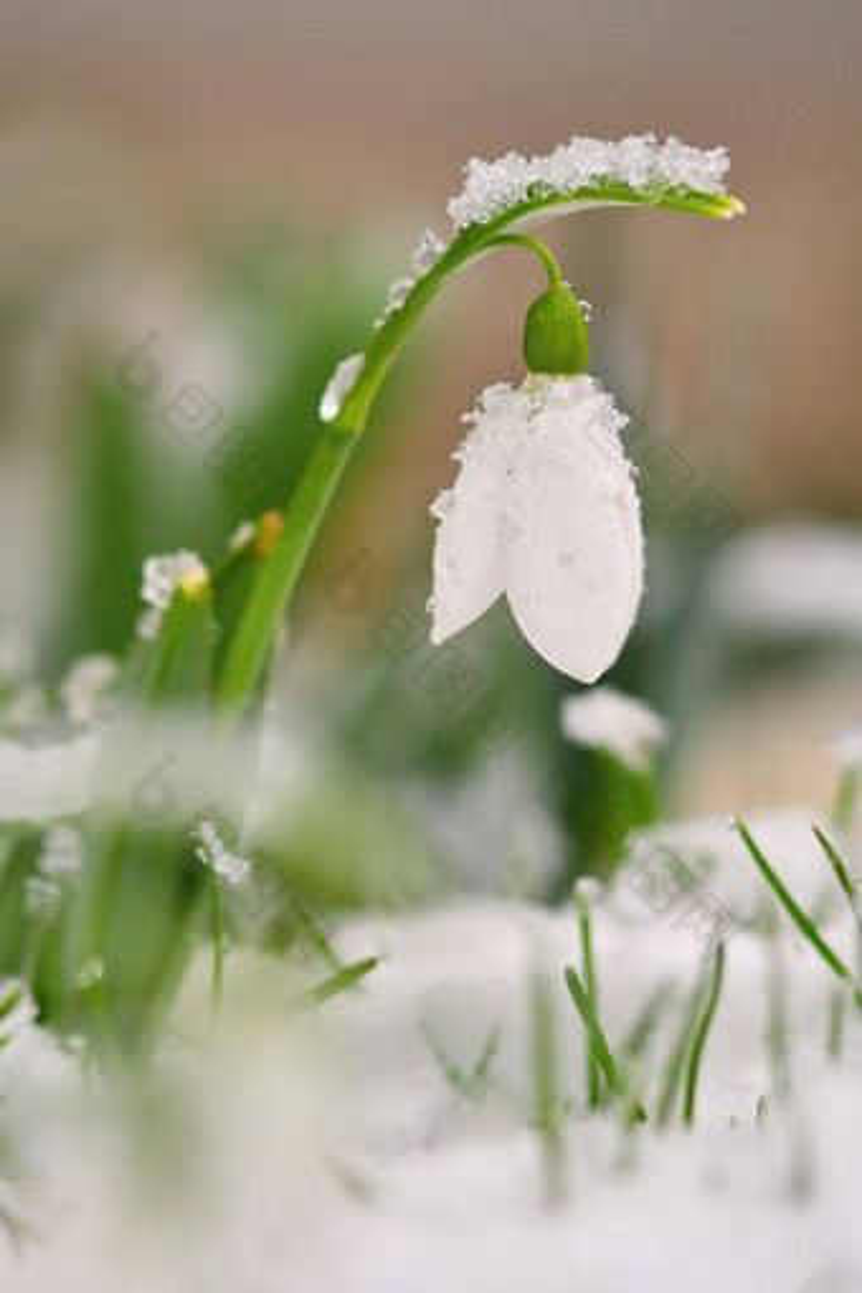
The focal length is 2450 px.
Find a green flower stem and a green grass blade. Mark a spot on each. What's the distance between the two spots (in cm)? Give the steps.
Green flower stem: at (361, 406), depth ≈ 19.3 cm
Green grass blade: at (703, 1035), depth ≈ 18.0 cm
Offset in the image plane ≈ 5.4 cm
Depth offset = 19.3 - 18.0 = 1.3 cm
Total distance = sqrt(offset in the image plane^2 + depth offset^2) = sqrt(5.4^2 + 1.3^2) = 5.6 cm
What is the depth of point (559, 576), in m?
0.176
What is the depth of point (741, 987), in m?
0.210
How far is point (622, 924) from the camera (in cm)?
23.3
